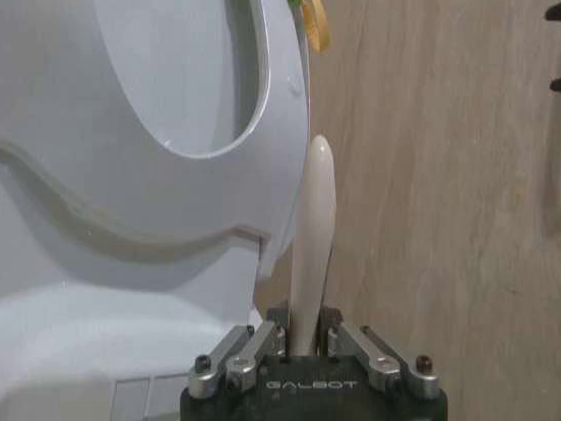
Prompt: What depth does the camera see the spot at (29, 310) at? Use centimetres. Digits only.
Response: 24.7

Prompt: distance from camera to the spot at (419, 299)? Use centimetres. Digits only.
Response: 65.4

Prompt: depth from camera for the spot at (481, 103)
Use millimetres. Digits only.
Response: 640

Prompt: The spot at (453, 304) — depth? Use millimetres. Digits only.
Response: 614

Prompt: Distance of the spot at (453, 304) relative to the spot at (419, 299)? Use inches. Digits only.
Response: 2.5

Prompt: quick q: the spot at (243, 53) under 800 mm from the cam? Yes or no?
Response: yes

